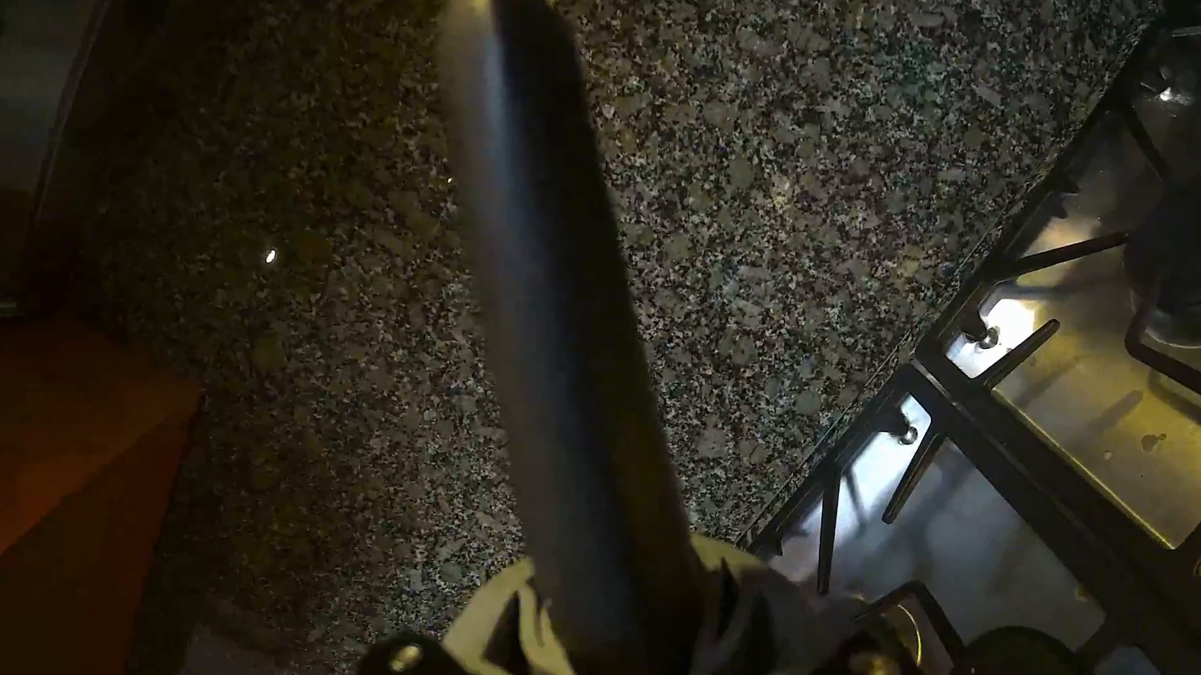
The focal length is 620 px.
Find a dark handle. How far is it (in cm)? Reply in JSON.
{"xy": [599, 506], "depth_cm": 8.3}
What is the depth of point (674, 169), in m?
0.430
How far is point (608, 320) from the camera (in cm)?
8.2
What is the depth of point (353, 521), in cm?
52.5
